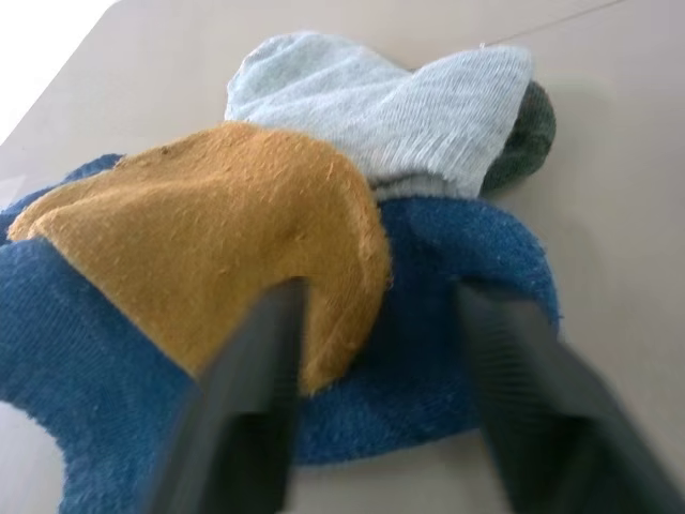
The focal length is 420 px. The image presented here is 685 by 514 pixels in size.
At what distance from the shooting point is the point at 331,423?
10.2 cm

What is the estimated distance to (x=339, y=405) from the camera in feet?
0.335

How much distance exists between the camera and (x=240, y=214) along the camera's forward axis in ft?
0.389

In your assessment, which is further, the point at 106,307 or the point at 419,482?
the point at 106,307

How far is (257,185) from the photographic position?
0.396ft

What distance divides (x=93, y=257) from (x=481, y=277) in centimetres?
10.5

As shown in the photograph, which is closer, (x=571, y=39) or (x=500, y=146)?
(x=500, y=146)

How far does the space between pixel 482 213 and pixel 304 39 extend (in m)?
0.156

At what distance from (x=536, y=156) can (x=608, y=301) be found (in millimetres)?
51

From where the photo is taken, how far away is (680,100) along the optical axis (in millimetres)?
132

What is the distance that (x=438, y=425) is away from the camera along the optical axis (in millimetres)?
94

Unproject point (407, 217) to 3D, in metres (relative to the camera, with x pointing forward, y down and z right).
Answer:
(0.109, -0.010, 0.017)

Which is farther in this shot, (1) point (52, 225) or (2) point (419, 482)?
(1) point (52, 225)

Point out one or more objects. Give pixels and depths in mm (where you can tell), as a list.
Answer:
- blue sock (450, 320)
- mustard sock (203, 236): 120 mm

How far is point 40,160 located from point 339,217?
13.05 inches

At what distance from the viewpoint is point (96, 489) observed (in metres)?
0.113

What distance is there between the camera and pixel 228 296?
0.114 metres

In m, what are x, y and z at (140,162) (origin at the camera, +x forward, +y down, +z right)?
(0.155, -0.036, -0.074)
